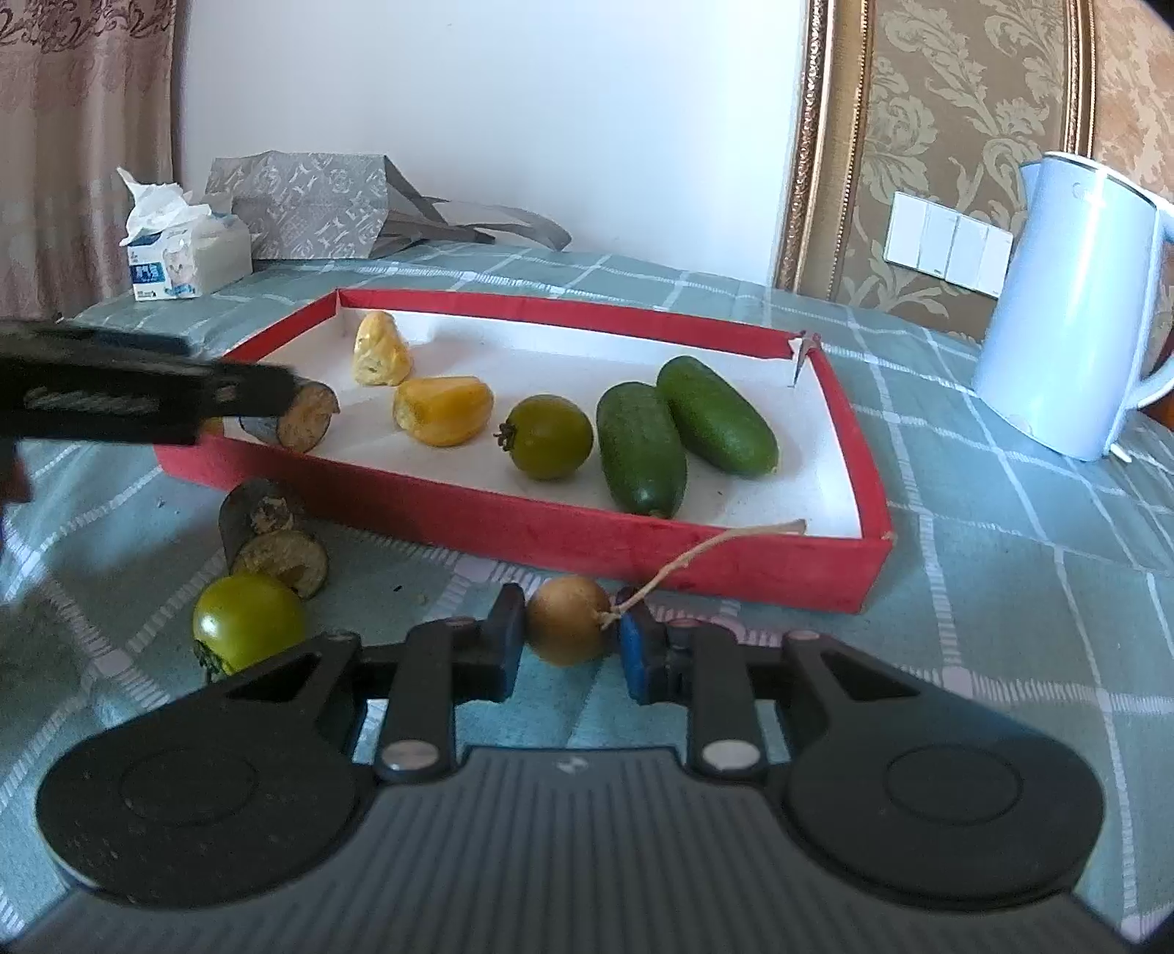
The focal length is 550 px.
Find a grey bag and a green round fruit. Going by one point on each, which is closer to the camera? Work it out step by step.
Grey bag: at (299, 203), depth ≈ 51.6 cm
Green round fruit: at (548, 435), depth ≈ 21.6 cm
Compare the depths: 21.6 < 51.6
Answer: green round fruit
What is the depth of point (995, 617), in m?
0.171
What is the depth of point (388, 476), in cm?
17.6
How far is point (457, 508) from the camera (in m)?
0.177
